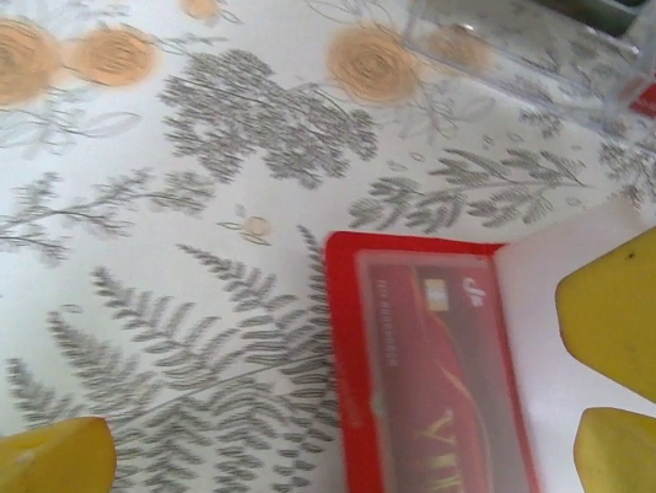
Of the surface at (x=639, y=296) and the surface at (x=242, y=236), which one is farther from the camera? Answer: The surface at (x=242, y=236), by depth.
How far off is the surface at (x=155, y=439) from whoever took this picture? Roughly is fine. Answer: 15 centimeters, roughly.
Say the depth of the surface at (x=530, y=11). Roughly is fine. Answer: About 24 centimeters from the camera.
